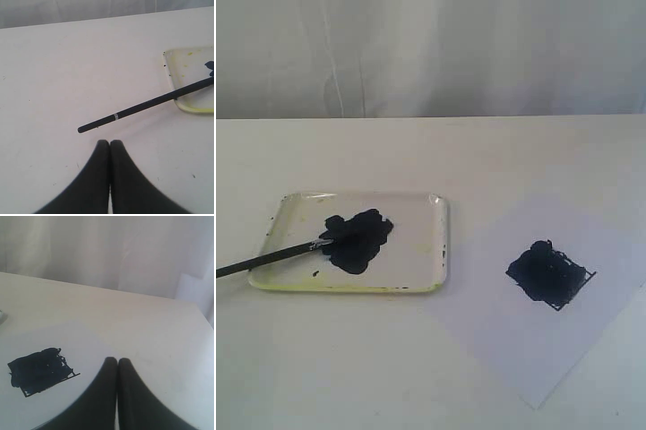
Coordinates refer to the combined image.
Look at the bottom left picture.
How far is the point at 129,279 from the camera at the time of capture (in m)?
0.79

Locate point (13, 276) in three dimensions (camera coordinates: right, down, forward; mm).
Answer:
(-316, -157, 761)

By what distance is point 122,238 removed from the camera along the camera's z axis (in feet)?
2.37

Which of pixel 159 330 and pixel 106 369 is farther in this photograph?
pixel 159 330

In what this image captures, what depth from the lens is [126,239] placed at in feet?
2.37

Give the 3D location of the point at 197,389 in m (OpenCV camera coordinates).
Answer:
(0.157, 0.114, 0.380)

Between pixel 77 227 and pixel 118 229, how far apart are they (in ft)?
0.45

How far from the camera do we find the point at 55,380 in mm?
377

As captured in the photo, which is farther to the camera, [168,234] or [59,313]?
[168,234]

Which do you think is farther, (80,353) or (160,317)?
(160,317)

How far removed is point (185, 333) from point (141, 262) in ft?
1.06

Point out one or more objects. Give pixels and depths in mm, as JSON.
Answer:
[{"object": "drawn square", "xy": [40, 370], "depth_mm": 394}]

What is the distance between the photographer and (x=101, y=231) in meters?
0.72

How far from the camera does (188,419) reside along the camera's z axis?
6.0cm

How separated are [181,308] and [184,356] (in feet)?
0.83

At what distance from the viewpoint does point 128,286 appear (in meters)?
0.80

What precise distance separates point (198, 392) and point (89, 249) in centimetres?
57.3

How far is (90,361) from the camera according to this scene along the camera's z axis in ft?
1.40
